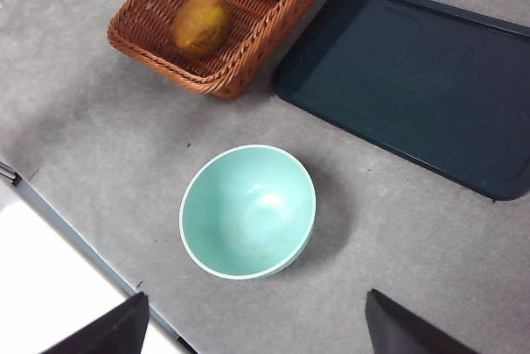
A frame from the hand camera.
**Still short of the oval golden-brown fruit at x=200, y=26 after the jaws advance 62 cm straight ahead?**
No.

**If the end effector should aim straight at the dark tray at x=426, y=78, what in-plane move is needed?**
Right: 16.1 cm, up: 5.1 cm.

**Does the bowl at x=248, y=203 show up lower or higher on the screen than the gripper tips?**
Higher.

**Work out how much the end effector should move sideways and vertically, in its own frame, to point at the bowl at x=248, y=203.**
Left: 0.8 cm, down: 6.3 cm.

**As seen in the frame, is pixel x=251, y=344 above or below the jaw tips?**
Below.

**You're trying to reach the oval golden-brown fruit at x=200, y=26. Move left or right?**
Left.

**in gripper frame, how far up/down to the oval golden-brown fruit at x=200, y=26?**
Up: 10.1 cm.

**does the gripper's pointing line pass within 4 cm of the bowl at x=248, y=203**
No.

